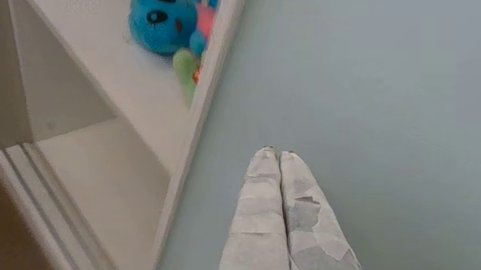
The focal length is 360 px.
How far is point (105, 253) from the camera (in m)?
0.877
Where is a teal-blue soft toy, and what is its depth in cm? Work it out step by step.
Location: (163, 13)
Endpoints: (128, 17), (195, 27)
Size in the image = sqrt((195 - 128)^2 + (27 - 17)^2) = 68 px
True size ≈ 10.7 cm
Depth = focal length * true size / size in the image = 360 * 10.7 / 68 = 56.6 cm
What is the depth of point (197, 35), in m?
0.590
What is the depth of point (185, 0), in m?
0.587
